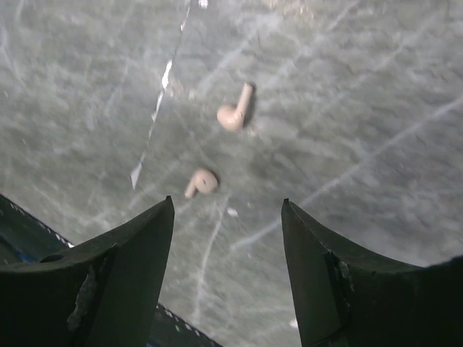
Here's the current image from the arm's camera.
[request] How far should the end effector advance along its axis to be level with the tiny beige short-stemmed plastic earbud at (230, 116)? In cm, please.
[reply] 6.2
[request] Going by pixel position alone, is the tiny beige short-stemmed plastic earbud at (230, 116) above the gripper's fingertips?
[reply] yes
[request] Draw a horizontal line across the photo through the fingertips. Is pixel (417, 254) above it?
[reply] no
